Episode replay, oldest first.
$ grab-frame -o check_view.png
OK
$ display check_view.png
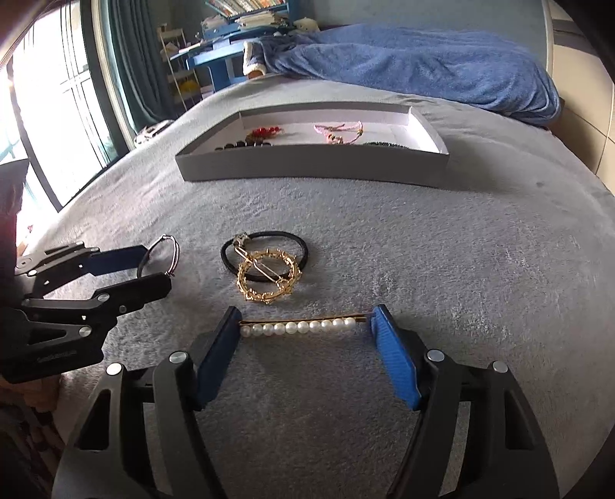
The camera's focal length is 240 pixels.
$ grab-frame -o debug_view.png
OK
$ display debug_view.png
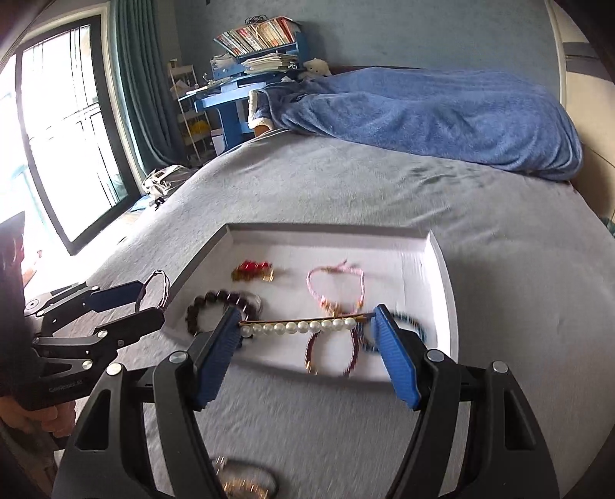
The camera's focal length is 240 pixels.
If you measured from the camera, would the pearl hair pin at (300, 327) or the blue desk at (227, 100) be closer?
The pearl hair pin.
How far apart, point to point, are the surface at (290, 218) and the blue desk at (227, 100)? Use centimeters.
~136.7 cm.
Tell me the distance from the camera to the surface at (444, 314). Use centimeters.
~18.9 cm.
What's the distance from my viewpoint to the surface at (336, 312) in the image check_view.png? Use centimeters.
~12.6 cm.
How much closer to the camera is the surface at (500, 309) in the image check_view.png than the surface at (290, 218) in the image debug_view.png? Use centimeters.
29.6 cm.
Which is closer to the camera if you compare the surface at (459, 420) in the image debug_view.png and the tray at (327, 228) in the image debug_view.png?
The surface at (459, 420) in the image debug_view.png.
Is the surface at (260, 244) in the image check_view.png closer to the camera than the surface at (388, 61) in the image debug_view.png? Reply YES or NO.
YES.
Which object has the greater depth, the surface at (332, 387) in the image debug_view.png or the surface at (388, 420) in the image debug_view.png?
The surface at (332, 387) in the image debug_view.png.
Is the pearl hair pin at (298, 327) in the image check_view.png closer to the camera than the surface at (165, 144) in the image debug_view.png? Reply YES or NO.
YES.
